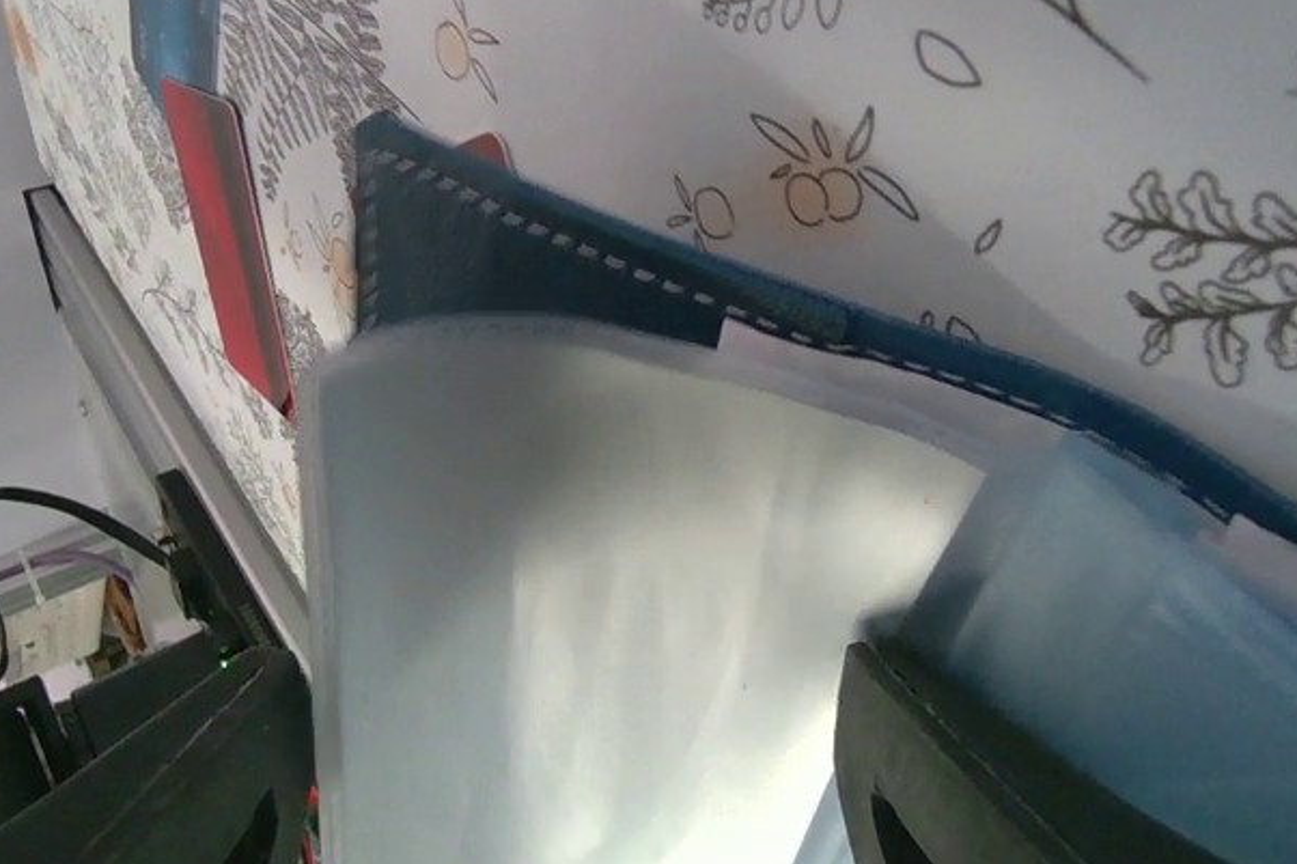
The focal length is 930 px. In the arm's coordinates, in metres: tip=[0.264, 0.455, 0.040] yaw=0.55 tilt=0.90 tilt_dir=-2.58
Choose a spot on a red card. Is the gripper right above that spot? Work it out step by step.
Red card: at (203, 117)
Going straight down, the gripper lands at: (681, 635)
Error right in the image ≈ -0.177 m
Error up in the image ≈ 0.030 m
Image right, in the arm's axes = (cos(yaw), sin(yaw)) = (cos(0.55), sin(0.55)) = (0.853, 0.523)
Image up, in the arm's axes = (-sin(yaw), cos(yaw)) = (-0.523, 0.853)
Move = error right × image right + error up × image up = -0.177 × (0.853, 0.523) + 0.030 × (-0.523, 0.853) = (-0.167, -0.067) m
Target = tip + move = (0.264, 0.455) + (-0.167, -0.067) = (0.097, 0.388) m
Length of the move = √((-0.167)² + (-0.067)²) = 0.180 m
Lined up (within 0.02 m)? 0.180 ≥ 0.02, so no
